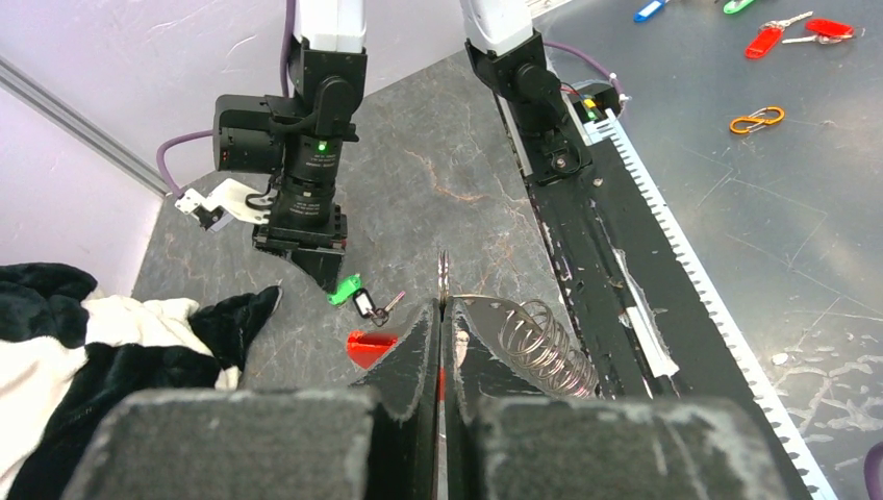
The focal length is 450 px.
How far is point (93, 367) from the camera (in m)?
0.445
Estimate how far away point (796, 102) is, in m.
0.470
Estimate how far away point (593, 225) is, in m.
0.491
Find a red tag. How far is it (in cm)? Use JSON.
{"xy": [767, 39], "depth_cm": 52.3}
